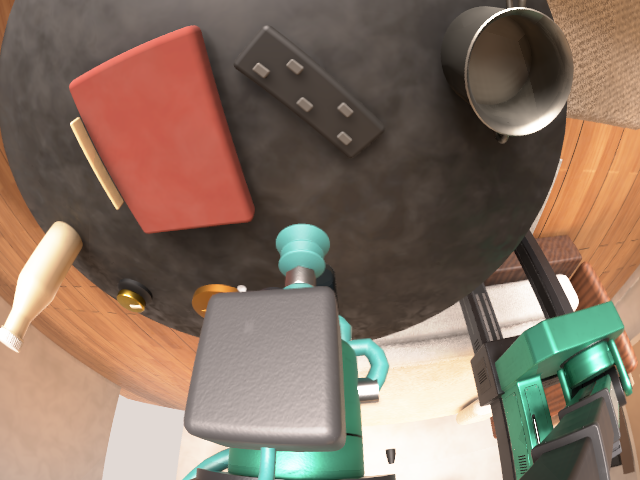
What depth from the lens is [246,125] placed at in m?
0.270

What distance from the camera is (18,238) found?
5.021ft

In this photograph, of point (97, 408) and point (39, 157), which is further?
point (97, 408)

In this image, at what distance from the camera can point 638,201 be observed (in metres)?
1.224

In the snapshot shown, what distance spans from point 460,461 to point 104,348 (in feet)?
17.589

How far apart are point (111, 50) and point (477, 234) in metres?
0.498

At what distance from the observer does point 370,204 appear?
0.341 m

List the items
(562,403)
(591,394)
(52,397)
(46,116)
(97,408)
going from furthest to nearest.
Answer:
1. (97,408)
2. (52,397)
3. (562,403)
4. (591,394)
5. (46,116)

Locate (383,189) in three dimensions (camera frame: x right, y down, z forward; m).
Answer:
(0.072, -0.057, 0.325)

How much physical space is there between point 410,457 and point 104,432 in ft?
18.610

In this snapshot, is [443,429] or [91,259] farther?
[443,429]

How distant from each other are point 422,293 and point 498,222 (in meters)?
0.180

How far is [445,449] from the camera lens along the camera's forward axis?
3.394 meters

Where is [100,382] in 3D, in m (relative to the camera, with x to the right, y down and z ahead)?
(-4.326, 2.808, 4.172)

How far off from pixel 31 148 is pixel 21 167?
58 mm

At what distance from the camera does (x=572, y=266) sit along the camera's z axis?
4.496 ft

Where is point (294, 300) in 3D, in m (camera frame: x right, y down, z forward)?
(-0.006, 0.013, 0.064)

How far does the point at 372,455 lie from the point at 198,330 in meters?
4.371

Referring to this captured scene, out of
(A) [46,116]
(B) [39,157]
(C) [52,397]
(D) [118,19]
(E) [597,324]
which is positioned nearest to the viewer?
(D) [118,19]

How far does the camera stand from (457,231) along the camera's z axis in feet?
1.215

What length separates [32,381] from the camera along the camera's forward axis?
8.604 ft

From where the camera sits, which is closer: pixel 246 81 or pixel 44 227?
pixel 246 81

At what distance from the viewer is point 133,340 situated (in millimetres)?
2652
